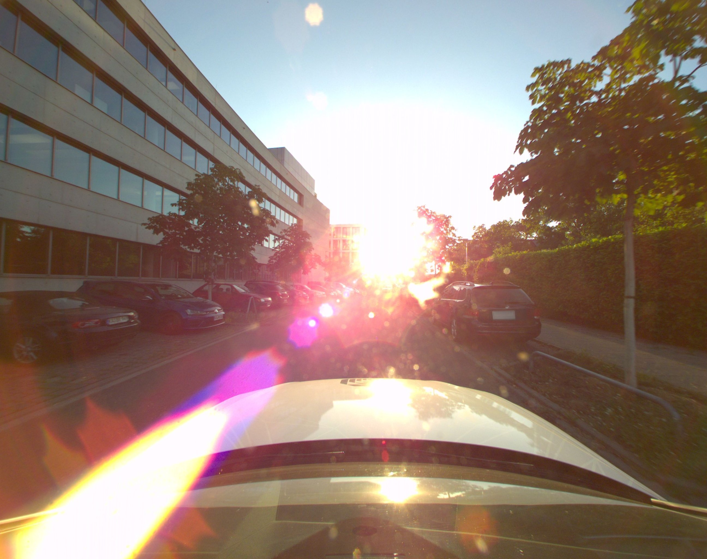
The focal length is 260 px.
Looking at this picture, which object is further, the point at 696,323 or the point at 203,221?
the point at 203,221

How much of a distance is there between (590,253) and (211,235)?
40.3 ft

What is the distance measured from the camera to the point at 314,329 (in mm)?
8686

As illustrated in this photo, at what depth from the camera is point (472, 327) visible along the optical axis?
5708 millimetres

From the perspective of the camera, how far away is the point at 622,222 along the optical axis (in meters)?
3.29

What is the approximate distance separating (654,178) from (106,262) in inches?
1834

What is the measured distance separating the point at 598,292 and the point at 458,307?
4508 mm

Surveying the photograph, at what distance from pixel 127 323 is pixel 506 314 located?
26.6 feet

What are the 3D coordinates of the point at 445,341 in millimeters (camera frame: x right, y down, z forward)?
(2176, 1574, 6641)

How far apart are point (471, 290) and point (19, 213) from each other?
14197mm

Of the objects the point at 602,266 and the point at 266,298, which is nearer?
the point at 602,266

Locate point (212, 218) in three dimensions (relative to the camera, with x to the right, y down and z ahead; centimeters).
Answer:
(-513, -206, 930)

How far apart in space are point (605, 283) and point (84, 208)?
18.3m

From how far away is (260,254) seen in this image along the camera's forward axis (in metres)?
26.1

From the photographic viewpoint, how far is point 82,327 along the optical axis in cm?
482

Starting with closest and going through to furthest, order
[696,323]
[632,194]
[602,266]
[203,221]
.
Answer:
[632,194] → [696,323] → [602,266] → [203,221]

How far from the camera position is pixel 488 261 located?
14325 millimetres

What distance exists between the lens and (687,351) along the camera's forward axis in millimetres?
5247

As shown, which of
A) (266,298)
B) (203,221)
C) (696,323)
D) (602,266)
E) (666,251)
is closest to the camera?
(696,323)

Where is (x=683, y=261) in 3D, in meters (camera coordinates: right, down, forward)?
(6.54, -0.33, 5.32)

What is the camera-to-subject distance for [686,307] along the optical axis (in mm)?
5441

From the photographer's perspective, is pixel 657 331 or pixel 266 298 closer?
pixel 657 331

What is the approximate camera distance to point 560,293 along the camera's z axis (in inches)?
349
